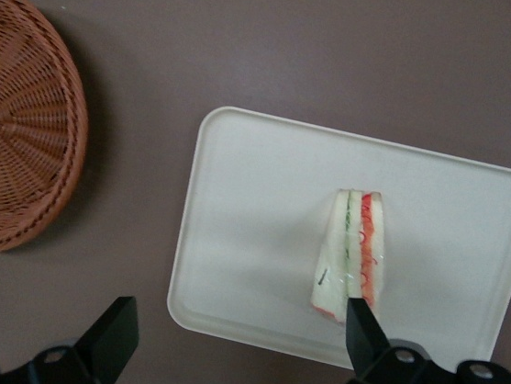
Taken left-right from the claw, the basket at 31,116 is located 10.1 inches left.
The along-axis distance from the fingertips to the tray at 267,173 works out to 9.7 inches.
The along-axis distance from the fingertips to the basket at 31,116 works out to 10.1 inches.
In the gripper's camera frame, the direction toward the basket at 31,116 is up.
